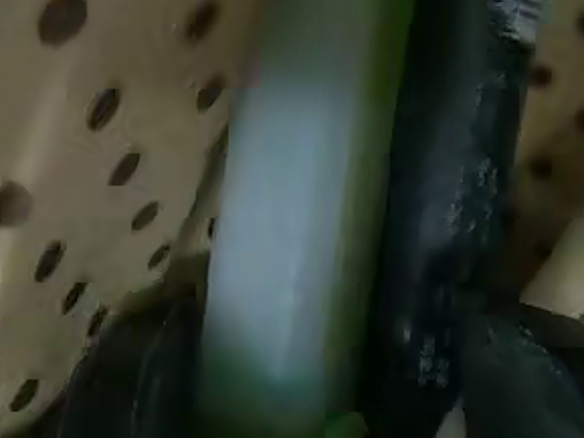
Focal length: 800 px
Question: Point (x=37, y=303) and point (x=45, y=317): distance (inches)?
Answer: about 0.1 in

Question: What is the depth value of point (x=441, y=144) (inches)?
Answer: about 3.6 in

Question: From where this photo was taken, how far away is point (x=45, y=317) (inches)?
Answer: about 3.1 in

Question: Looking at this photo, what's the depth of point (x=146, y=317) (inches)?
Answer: about 3.3 in

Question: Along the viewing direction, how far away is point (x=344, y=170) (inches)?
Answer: about 3.6 in

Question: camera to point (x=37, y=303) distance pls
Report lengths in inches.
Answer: about 3.1 in

